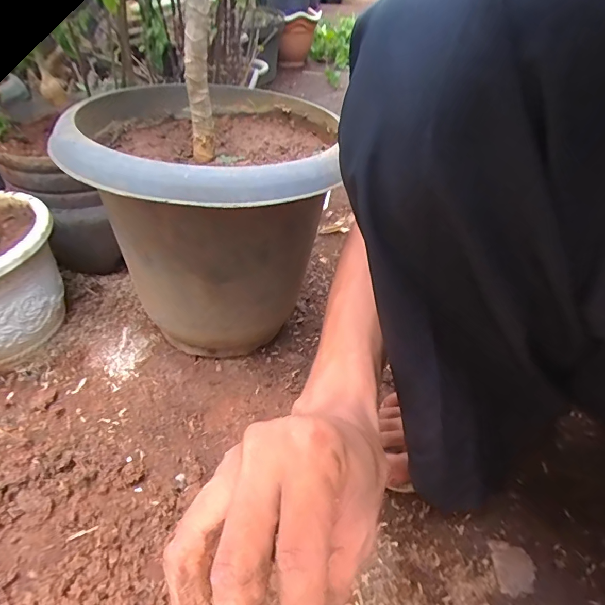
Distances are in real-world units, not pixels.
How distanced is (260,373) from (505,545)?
0.29m

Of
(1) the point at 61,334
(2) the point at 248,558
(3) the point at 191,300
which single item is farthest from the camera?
(1) the point at 61,334

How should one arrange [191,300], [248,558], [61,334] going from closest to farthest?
1. [248,558]
2. [191,300]
3. [61,334]

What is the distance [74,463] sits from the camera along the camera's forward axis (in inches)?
15.67

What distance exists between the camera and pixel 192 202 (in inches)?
11.60

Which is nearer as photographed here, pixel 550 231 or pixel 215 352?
pixel 550 231

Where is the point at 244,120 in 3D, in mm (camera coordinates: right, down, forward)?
(-70, -220, 497)

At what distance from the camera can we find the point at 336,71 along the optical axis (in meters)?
1.53

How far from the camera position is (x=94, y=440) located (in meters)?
0.42

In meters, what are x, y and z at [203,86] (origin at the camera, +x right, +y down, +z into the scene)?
(-0.094, -0.205, 0.389)

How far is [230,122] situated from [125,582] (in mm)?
476

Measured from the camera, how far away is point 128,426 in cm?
43.5

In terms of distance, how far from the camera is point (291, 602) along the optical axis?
131 millimetres

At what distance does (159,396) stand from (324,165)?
12.12 inches

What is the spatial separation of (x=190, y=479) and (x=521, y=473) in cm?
32.2

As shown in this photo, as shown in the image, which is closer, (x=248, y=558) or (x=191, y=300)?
(x=248, y=558)

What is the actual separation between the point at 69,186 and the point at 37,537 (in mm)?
369

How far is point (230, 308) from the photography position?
0.42 metres

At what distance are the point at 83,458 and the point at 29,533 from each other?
6.9cm

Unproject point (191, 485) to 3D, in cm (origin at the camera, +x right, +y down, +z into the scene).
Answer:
(-10.4, 17.2, 38.6)

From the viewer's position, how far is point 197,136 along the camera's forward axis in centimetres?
40.7

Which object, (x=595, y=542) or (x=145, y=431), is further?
(x=145, y=431)

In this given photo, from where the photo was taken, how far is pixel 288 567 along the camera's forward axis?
13.4cm
